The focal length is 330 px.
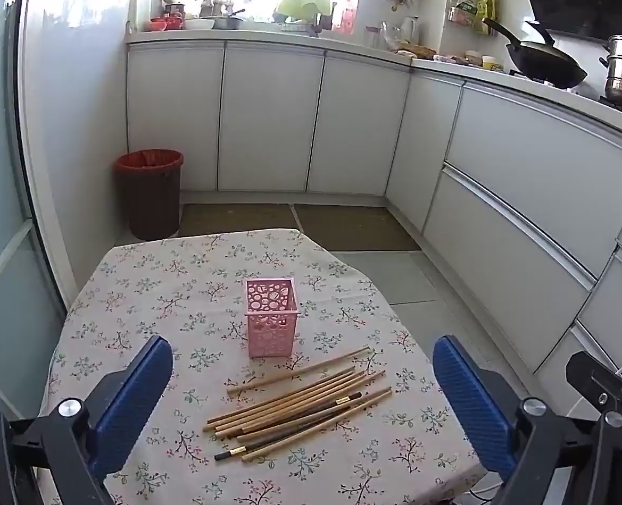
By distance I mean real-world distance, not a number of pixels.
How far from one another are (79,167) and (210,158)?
0.629 m

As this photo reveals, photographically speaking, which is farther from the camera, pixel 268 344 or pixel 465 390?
pixel 268 344

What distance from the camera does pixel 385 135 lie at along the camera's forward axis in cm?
138.9

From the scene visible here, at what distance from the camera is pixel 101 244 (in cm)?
91.4

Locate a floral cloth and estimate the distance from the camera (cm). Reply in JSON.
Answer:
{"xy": [177, 285], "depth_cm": 58.5}

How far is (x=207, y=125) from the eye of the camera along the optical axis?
1200 millimetres

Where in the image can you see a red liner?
(148, 159)

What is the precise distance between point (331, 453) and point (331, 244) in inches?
38.17

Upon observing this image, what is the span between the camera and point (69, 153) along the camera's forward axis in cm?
64.1

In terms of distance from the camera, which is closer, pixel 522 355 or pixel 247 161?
pixel 522 355

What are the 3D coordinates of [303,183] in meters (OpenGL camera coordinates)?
(-0.035, 0.309, -1.450)

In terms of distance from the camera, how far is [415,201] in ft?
4.296

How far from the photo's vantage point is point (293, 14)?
50.00 inches

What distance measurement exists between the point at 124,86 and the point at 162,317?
3.335ft

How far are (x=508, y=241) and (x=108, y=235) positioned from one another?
1.281 metres

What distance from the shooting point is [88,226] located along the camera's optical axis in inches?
31.55

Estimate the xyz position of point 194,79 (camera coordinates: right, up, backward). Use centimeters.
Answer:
(-44.6, 66.7, -107.8)

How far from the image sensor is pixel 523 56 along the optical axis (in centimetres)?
79.8

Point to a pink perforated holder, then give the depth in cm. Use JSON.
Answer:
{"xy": [270, 317], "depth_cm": 43.8}

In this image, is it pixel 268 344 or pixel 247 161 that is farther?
pixel 247 161
